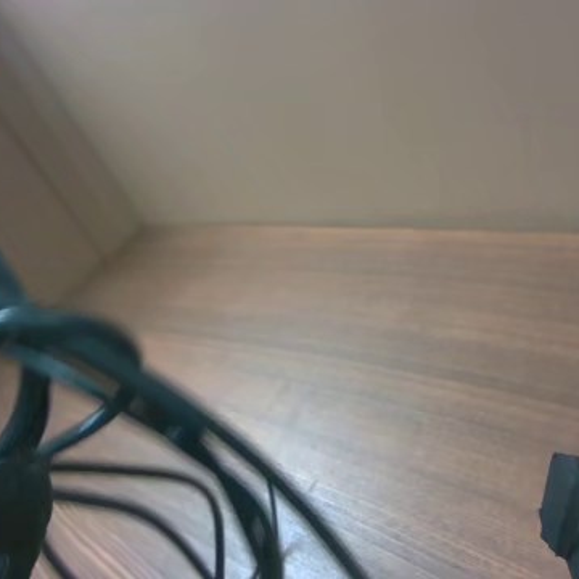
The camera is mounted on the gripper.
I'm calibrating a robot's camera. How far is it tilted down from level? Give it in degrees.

33

